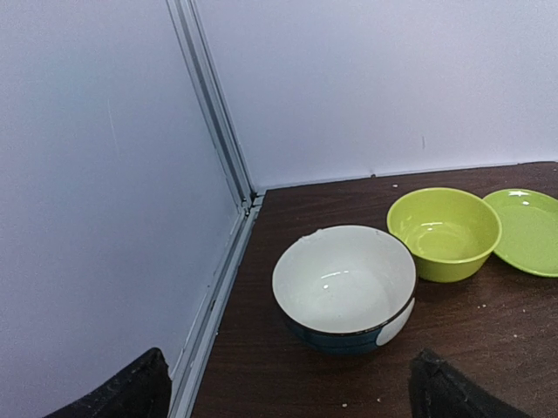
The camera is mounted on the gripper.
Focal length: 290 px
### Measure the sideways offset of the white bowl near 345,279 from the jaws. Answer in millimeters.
Measured left/right from the fingertips, the white bowl near 345,279 sits 51 millimeters to the right.

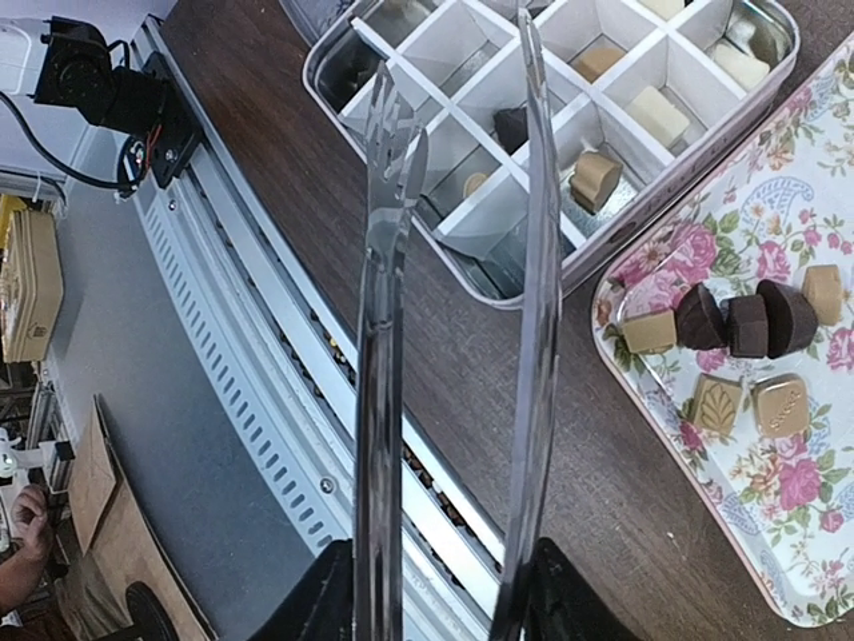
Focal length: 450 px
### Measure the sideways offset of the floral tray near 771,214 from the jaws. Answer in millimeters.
Measured left/right from the fingertips, the floral tray near 771,214 sits 151 millimeters to the right.

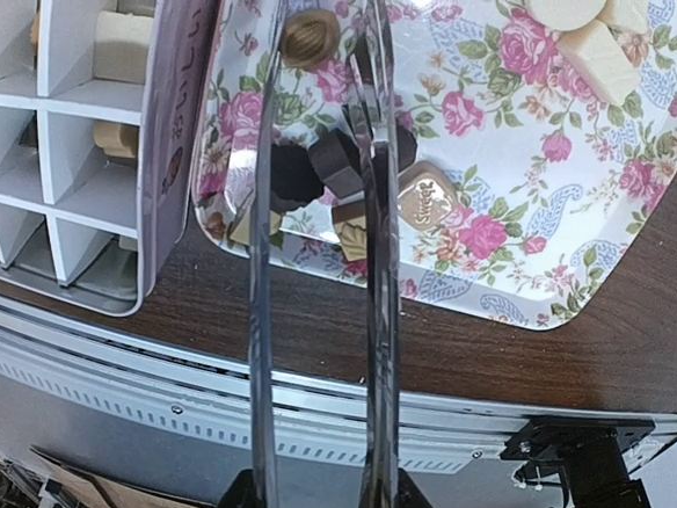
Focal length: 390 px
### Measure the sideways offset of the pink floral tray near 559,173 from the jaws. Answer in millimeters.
Measured left/right from the fingertips, the pink floral tray near 559,173 sits 112 millimeters to the right.

